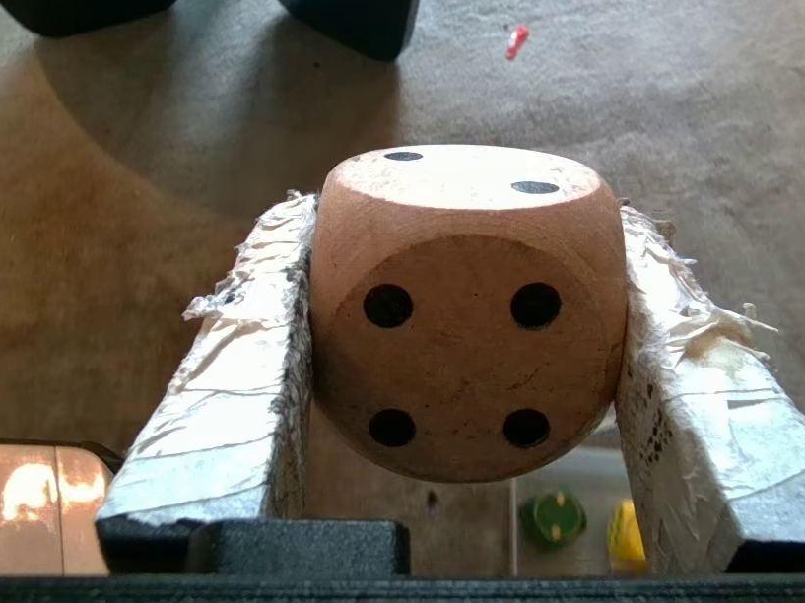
Grasp planning: width of the green die seen at x=554, y=517? [centimetres] Answer in a sentence. The width across the green die seen at x=554, y=517 works out to 5.9 cm.
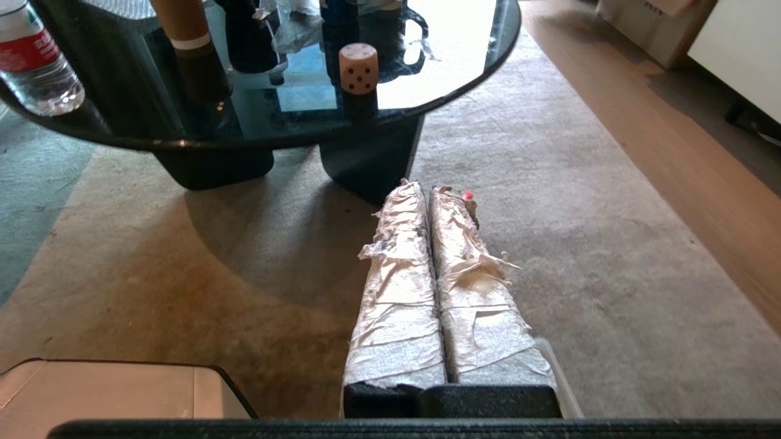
Grasp planning: width of the die seen at x=358, y=68? [centimetres] Answer in a sentence. The width across the die seen at x=358, y=68 works out to 5.2 cm.
